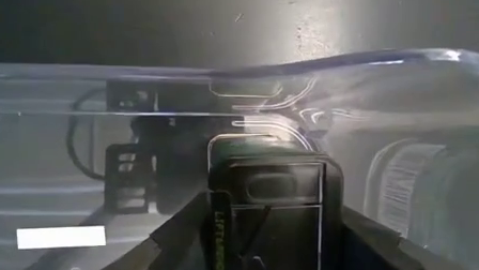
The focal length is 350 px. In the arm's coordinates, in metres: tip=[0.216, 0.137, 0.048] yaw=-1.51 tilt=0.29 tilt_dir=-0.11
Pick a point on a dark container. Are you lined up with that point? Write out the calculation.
Dark container: at (266, 237)
Spot straight below the gripper: (262, 207)
Error right in the picture ≈ -0.003 m
Error up in the picture ≈ -0.001 m
Picture right, in the arm's axes = (cos(yaw), sin(yaw)) = (cos(-1.51), sin(-1.51)) = (0.061, -0.998)
Picture up, in the arm's axes = (-sin(yaw), cos(yaw)) = (0.998, 0.061)
Move = error right × picture right + error up × picture up = -0.003 × (0.061, -0.998) + (-0.001) × (0.998, 0.061) = (-0.001, 0.003) m
New position = tip + move = (0.216, 0.137) + (-0.001, 0.003) = (0.215, 0.140) m
Distance to move = √((-0.001)² + 0.003²) = 0.003 m
Lined up (within 0.02 m)? 0.003 < 0.02, so yes
